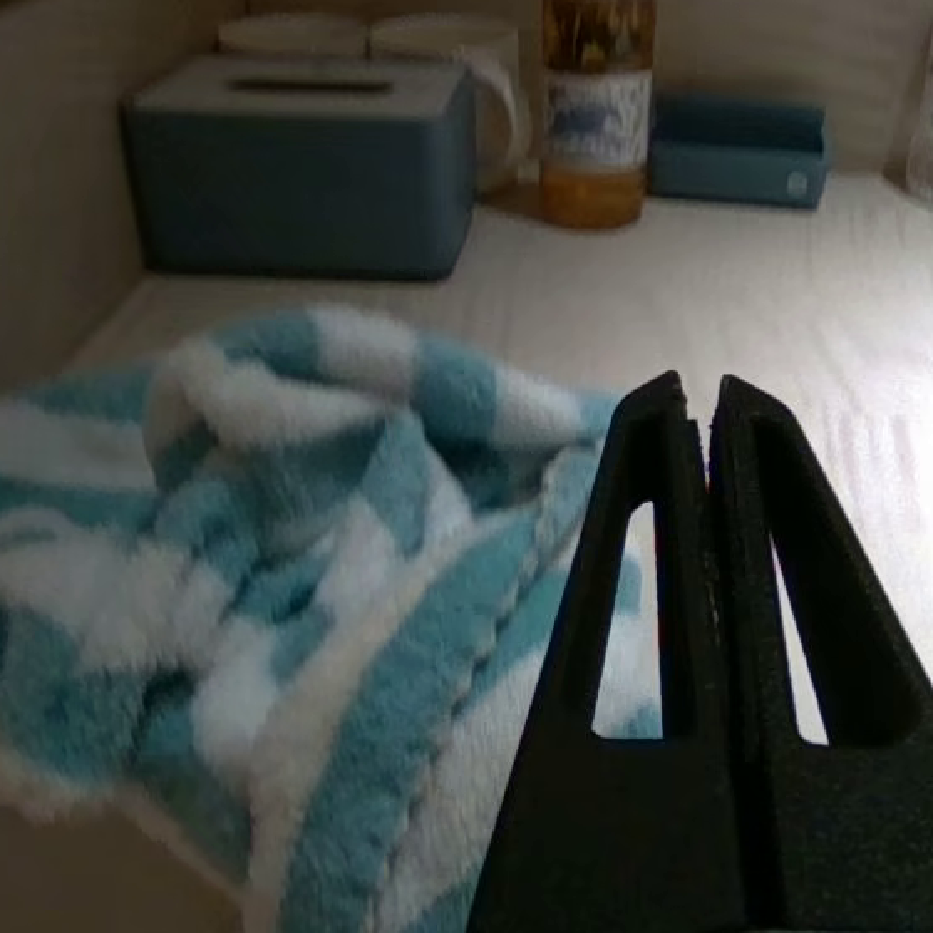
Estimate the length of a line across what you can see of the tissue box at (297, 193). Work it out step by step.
True size ≈ 12.1 cm
Edges: (295, 276), (301, 61)
Apparent size = √((301 - 295)² + (276 - 61)²) = 215 px
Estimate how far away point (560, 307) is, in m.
0.565
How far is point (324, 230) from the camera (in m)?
0.564
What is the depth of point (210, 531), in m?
0.322
